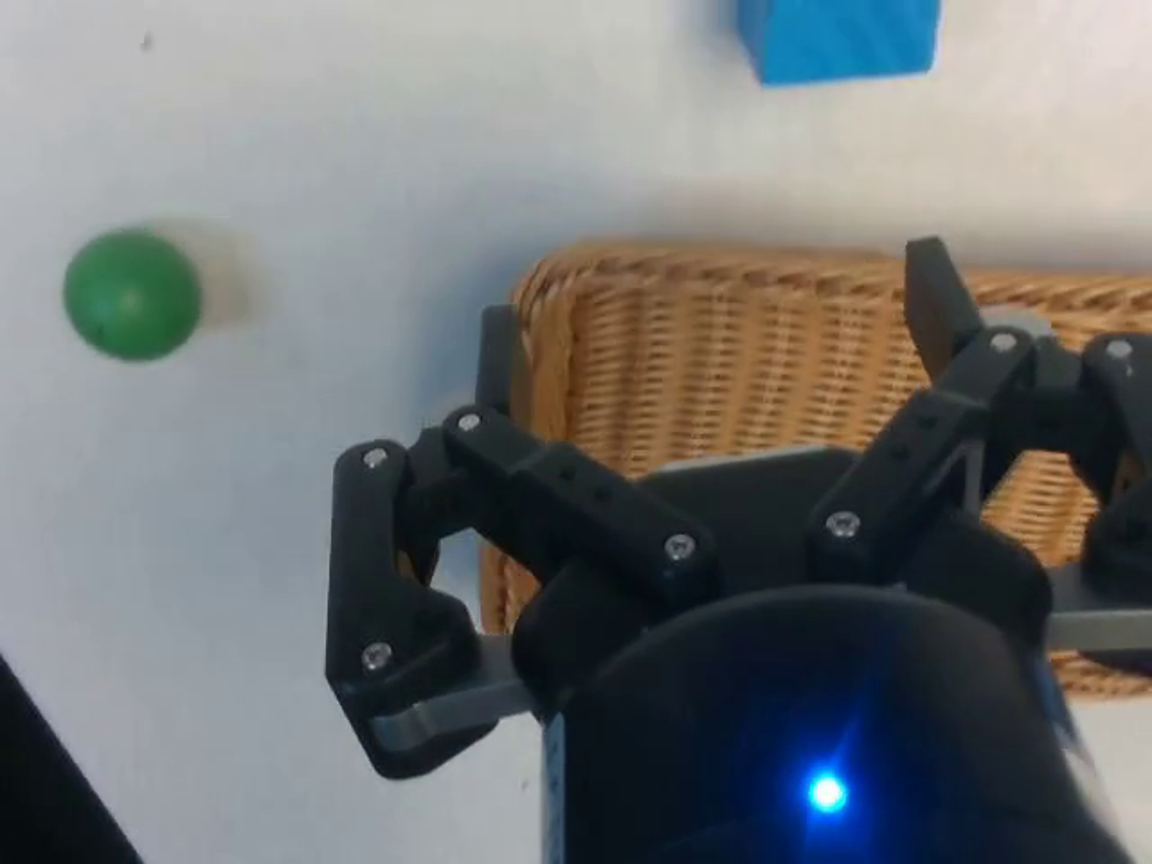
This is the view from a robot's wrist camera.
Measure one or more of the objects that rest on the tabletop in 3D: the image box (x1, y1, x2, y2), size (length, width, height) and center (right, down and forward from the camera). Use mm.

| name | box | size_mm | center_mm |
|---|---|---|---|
| green ball | [65, 230, 202, 360] | [38, 34, 42] | [-149, -52, 380] |

